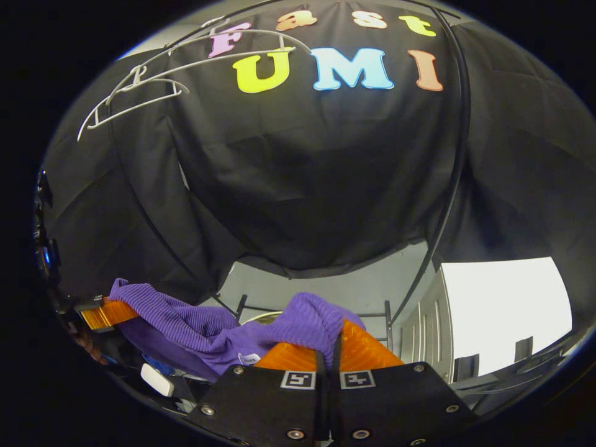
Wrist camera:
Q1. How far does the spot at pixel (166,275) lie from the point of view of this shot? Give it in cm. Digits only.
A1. 97.1

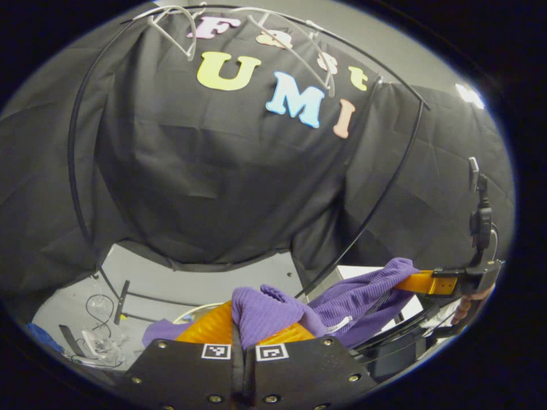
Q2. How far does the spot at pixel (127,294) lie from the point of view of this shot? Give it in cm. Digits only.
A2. 60.7

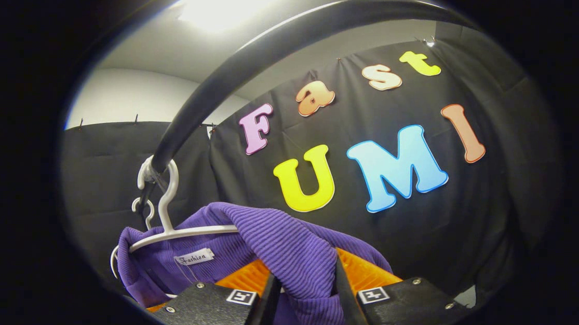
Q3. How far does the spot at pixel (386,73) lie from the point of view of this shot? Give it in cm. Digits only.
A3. 67.0

